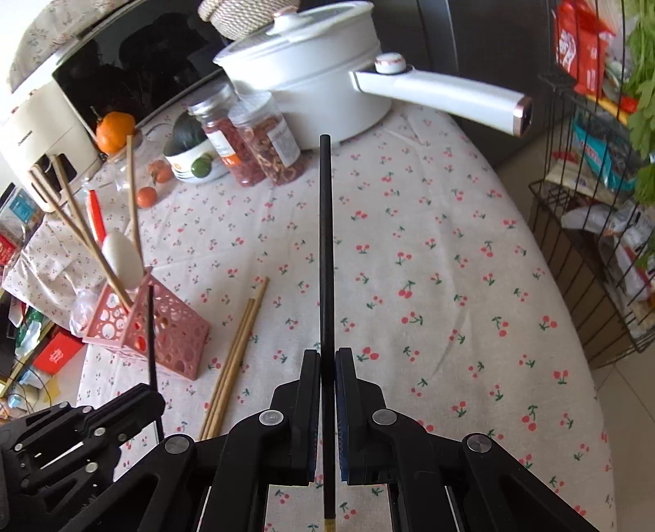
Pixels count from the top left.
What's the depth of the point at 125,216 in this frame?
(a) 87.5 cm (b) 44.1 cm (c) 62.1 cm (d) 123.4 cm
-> c
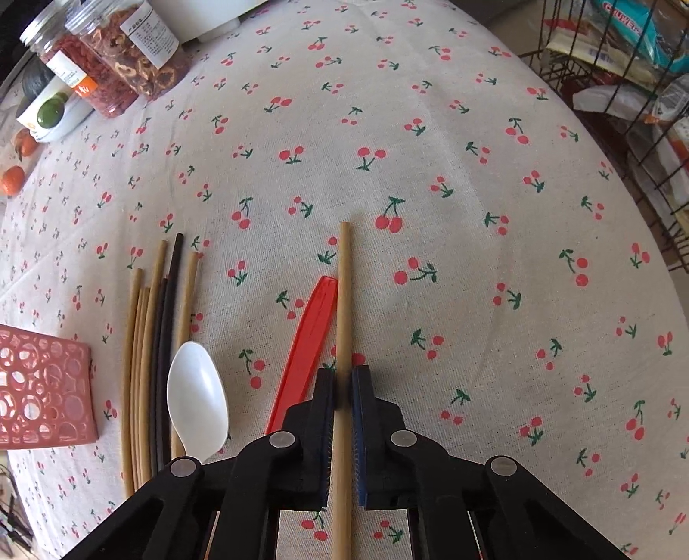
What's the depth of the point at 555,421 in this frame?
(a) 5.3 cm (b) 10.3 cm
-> b
